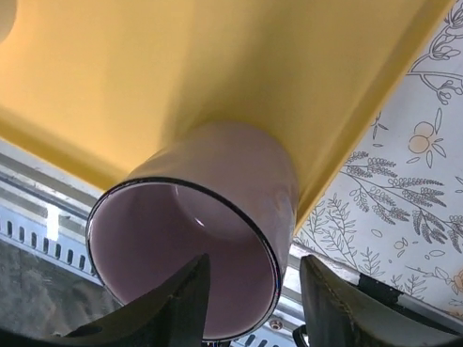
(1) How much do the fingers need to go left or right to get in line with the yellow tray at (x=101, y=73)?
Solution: left: 9.0 centimetres
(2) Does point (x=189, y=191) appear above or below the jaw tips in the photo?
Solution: above
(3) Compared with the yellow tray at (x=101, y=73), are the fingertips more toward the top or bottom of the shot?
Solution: bottom
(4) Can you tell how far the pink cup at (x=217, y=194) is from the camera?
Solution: 13.5 centimetres
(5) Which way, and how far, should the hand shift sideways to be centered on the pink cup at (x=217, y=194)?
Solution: left: 1.4 centimetres
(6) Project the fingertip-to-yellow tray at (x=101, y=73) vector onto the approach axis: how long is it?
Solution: 11.7 centimetres
